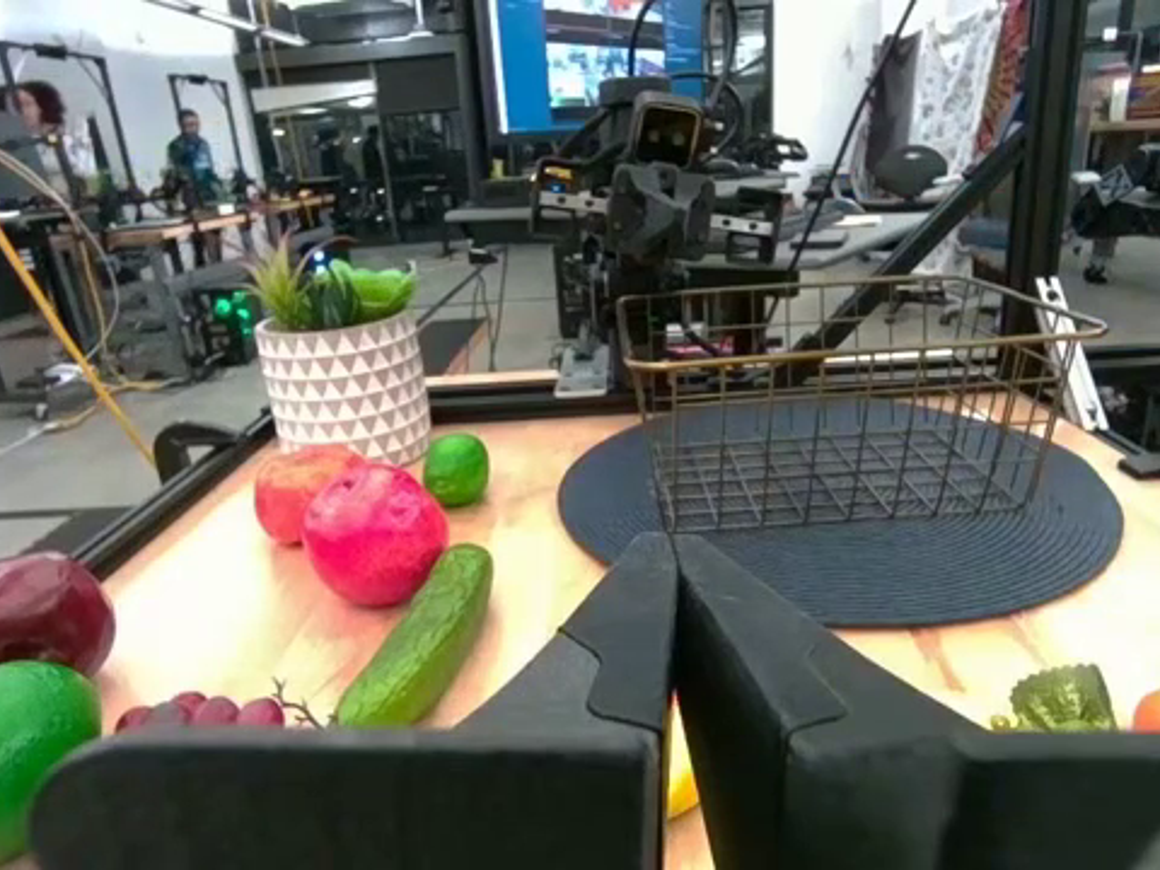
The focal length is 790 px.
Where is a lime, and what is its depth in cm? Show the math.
Location: (457, 455)
Endpoints: (455, 436), (455, 506)
Size in pixels = 506 − 436 = 70 px
Real size ≈ 5.1 cm
Depth = focal length × real size / size in pixels = 790 × 5.1 / 70 = 57.6 cm
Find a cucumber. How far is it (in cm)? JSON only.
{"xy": [395, 692], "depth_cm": 33.5}
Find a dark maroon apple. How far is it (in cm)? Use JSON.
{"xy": [22, 607], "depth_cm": 36.4}
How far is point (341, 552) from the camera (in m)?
0.431
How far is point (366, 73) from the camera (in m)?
5.547
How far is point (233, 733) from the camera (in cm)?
3.6
